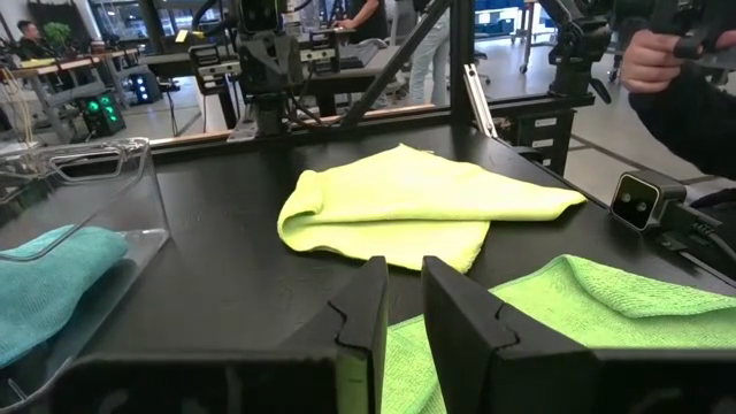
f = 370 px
Say whether the arm needs to shift left or right to align with the turquoise towel near (44, 283).
Left
Given the gripper's current pointing direction, how far ahead of the fingertips is the yellow-green towel near (403, 206)?
About 281mm
How far ahead of the fingertips, along the gripper's axis, is the turquoise towel near (44, 283)?
About 153mm
Gripper-frame vertical error to the turquoise towel near (44, 283)?
Down by 96mm
